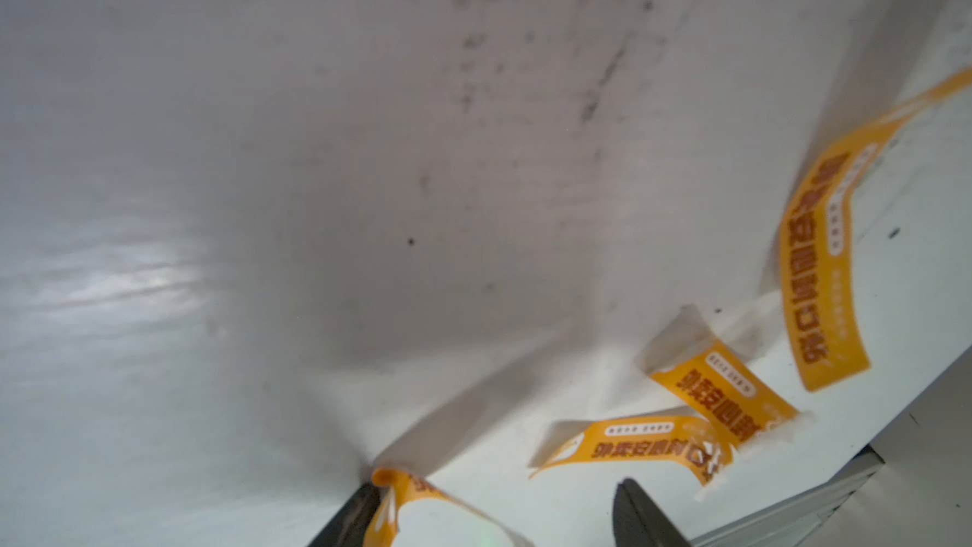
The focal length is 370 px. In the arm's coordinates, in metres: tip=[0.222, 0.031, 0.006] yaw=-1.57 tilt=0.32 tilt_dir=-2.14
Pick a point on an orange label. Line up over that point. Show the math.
Orange label: pixel (712, 380)
Where the gripper would land: (488, 461)
Offset right in the picture ≈ 0.071 m
Offset up in the picture ≈ 0.008 m
Picture right, in the arm's axes = (cos(yaw), sin(yaw)) = (cos(-1.57), sin(-1.57)) = (0.001, -1.000)
Picture up, in the arm's axes = (-sin(yaw), cos(yaw)) = (1.000, 0.001)
Move = offset right * picture right + offset up * picture up = 0.071 * (0.001, -1.000) + 0.008 * (1.000, 0.001) = (0.008, -0.071) m
Target = tip + move = (0.222, 0.031) + (0.008, -0.071) = (0.230, -0.040) m
Distance to move = sqrt(0.008^2 + (-0.071)^2) = 0.071 m
Lined up before moving (within 0.02 m)? 0.071 >= 0.02, so no
